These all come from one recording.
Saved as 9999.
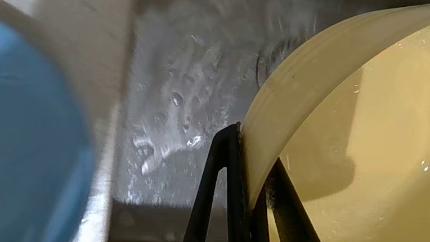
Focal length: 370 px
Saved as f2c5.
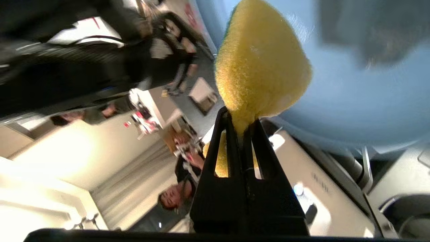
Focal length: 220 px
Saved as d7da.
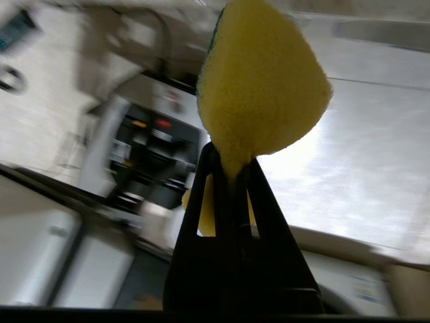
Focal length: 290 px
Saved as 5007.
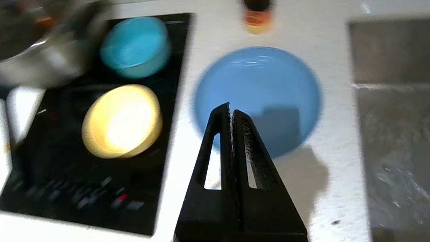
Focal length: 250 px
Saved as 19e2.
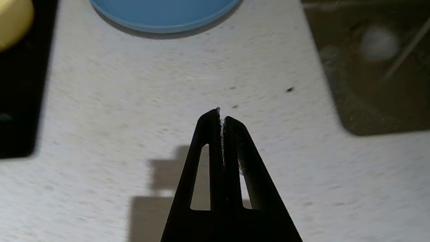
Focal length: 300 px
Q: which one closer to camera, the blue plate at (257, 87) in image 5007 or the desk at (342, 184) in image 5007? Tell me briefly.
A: The desk, it seems.
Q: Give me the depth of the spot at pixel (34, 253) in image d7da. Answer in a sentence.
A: I'd say 307mm.
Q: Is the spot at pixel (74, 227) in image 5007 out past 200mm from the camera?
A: yes
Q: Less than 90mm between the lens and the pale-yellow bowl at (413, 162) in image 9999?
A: no
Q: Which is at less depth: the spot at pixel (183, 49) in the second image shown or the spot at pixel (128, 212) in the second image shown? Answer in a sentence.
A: It's the spot at pixel (183, 49) in the second image shown.
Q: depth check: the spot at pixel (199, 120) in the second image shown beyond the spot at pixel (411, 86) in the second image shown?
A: yes
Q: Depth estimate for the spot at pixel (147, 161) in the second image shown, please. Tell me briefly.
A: Roughly 4109mm.
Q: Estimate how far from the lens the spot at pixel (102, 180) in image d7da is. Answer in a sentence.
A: It's 1032mm away.
